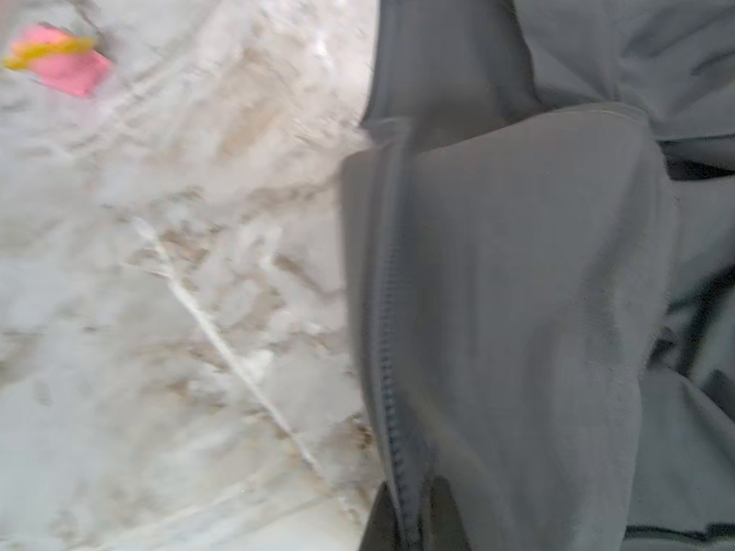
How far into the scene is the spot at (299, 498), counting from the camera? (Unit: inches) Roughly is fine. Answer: The depth is 11 in.
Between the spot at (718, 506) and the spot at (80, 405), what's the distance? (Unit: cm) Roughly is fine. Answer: Best guess: 36 cm.
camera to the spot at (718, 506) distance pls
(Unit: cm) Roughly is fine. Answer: Roughly 24 cm.
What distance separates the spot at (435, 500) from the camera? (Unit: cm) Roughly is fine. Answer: Somewhere near 9 cm.
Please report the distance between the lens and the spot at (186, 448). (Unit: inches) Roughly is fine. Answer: It's roughly 12 in from the lens.
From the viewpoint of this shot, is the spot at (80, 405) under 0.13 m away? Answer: No.
